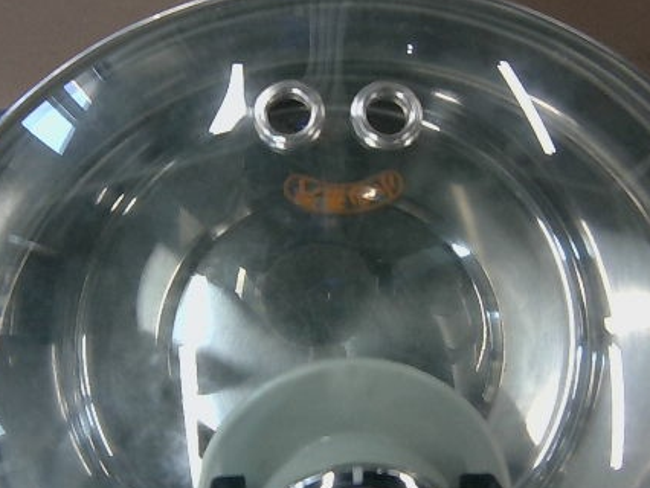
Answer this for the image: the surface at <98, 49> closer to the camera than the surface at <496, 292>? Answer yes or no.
Yes
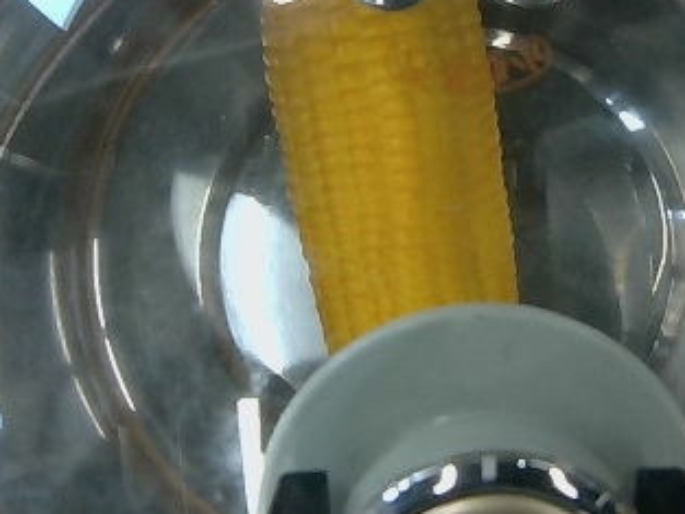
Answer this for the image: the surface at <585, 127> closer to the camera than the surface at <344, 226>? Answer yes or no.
No
